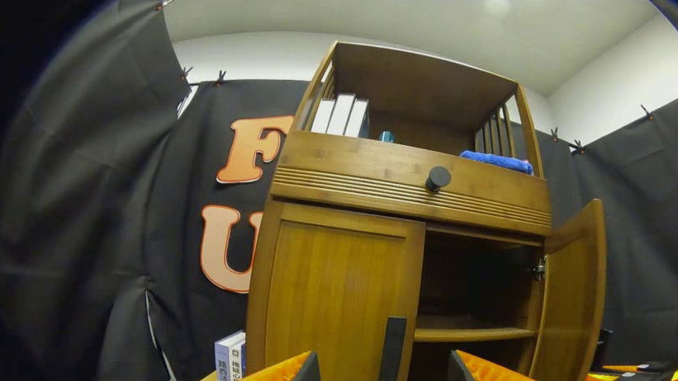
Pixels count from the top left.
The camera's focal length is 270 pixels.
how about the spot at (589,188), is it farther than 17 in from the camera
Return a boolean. true
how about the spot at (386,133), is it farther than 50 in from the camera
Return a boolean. false
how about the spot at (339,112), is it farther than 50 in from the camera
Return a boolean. false
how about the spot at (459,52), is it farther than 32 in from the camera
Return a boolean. true
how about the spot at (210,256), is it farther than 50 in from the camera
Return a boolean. false
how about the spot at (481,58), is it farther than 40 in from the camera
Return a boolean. true
